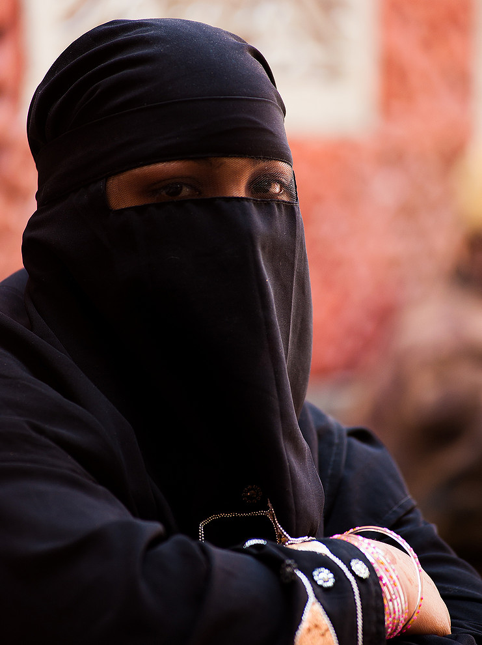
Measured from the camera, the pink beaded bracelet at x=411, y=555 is seventy-two centimetres away.
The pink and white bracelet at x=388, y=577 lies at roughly sixty-seven centimetres from the camera.
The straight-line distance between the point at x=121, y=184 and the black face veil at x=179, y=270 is six centimetres.
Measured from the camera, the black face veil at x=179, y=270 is seventy centimetres away.
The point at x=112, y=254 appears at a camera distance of seventy centimetres.
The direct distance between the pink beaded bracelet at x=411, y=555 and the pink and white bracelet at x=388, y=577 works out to five centimetres.
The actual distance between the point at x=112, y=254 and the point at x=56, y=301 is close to five centimetres.
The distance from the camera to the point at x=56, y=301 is seventy-two centimetres.
